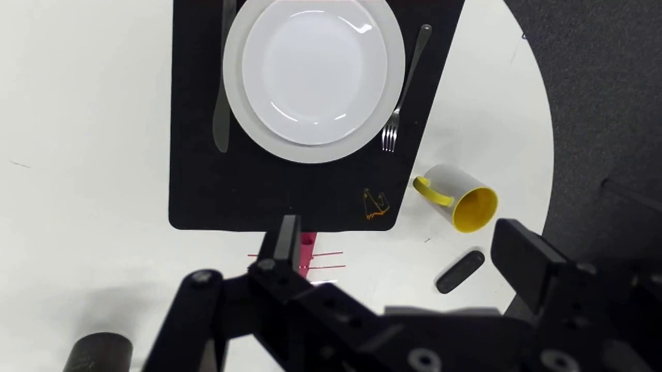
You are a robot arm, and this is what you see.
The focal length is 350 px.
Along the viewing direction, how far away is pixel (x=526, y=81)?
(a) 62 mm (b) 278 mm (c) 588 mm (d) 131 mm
(c)
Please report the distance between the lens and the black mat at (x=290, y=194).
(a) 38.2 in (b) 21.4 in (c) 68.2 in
(b)
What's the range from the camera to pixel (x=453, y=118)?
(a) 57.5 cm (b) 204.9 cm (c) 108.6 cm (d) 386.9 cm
(a)
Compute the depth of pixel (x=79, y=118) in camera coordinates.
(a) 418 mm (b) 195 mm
(a)
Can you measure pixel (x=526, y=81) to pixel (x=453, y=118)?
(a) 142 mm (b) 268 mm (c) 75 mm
(a)
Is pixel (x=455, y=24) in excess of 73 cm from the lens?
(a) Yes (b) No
(b)
